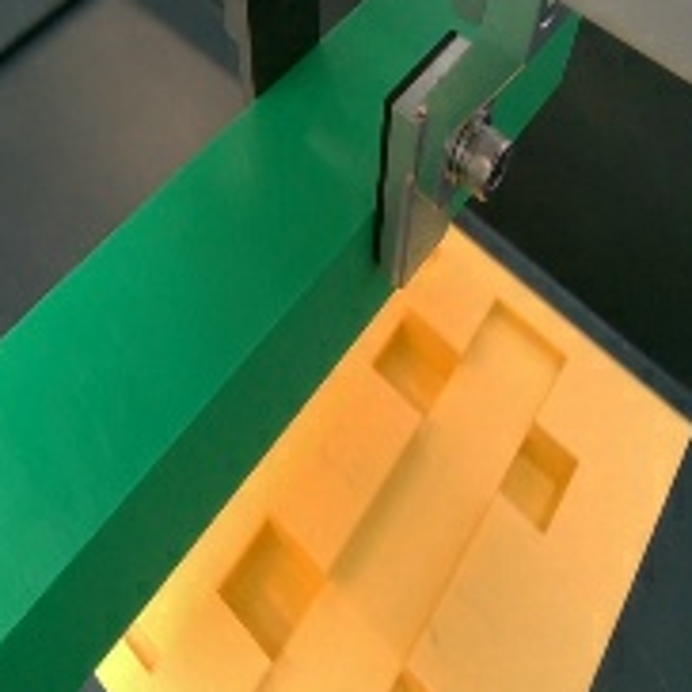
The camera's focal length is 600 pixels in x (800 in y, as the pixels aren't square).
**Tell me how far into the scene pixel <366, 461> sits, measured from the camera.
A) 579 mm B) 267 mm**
B

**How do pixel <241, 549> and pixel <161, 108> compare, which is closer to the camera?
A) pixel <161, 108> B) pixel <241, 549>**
B

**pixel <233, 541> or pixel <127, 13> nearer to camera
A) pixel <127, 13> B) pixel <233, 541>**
B

